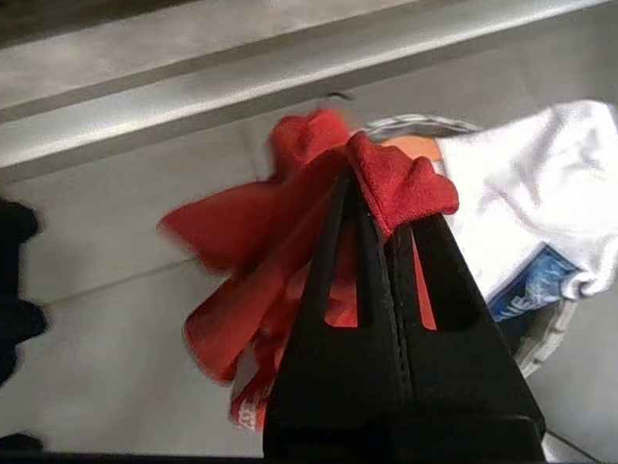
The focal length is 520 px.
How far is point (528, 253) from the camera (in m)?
0.612
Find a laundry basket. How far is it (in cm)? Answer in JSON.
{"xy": [536, 342], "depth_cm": 62.8}
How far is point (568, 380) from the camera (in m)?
0.929
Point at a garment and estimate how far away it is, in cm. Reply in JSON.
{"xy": [553, 215], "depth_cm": 60.1}
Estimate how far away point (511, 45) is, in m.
1.062
